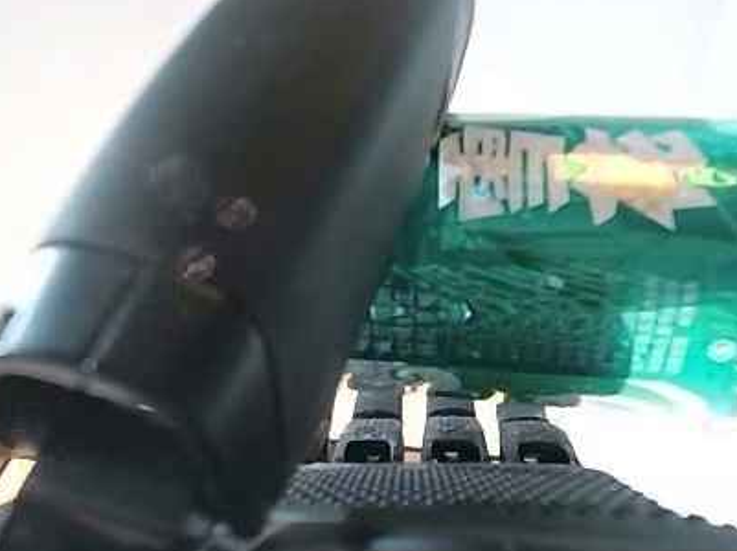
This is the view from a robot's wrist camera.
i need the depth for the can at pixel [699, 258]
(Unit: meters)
0.09 m
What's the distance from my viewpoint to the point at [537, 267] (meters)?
0.09 m
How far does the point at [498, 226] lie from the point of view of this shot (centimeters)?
9 cm
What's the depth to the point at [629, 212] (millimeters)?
89 mm
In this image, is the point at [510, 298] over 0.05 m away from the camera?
yes
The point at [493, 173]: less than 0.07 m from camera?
no
